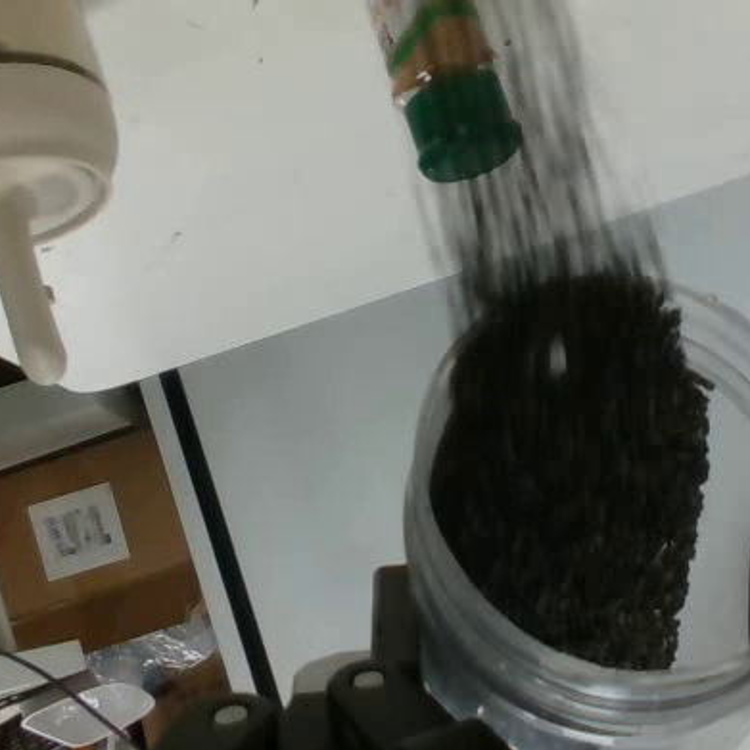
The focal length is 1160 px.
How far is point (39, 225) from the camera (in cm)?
37.9
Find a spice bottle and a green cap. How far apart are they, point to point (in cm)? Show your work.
Spice bottle: pixel (447, 91), depth ≈ 37.5 cm
Green cap: pixel (465, 129), depth ≈ 37.3 cm
Gap in the image plane ≈ 1.4 cm
Depth gap = 37.5 - 37.3 = 0.2 cm
Total distance = √(gap in the image plane² + depth gap²) = √(1.4² + 0.2²) = 1.4 cm
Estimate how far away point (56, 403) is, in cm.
129.2
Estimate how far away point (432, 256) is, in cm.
83.5
